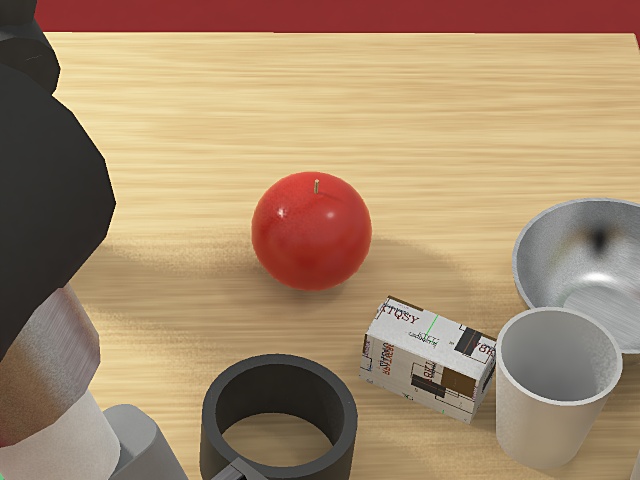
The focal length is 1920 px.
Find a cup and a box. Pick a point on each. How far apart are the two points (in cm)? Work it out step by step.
Cup: at (552, 371), depth ≈ 118.7 cm
Box: at (428, 359), depth ≈ 116.6 cm
Difference in the image plane ≈ 7.8 cm
Depth difference = 118.7 − 116.6 = 2.1 cm
Total distance = √(difference in the image plane² + depth difference²) = √(7.8² + 2.1²) = 8.1 cm
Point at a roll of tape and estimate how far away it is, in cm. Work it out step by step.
Pixel: (283, 395)
Edge pixels: (202, 417), (357, 417)
Apparent size = 357 − 202 = 155 px
Actual size ≈ 9.1 cm
Depth = focal length × actual size ÷ apparent size = 1920 × 9.1 ÷ 155 = 112.7 cm
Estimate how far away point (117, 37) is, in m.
1.409
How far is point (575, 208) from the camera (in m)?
1.266
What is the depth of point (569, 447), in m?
1.155
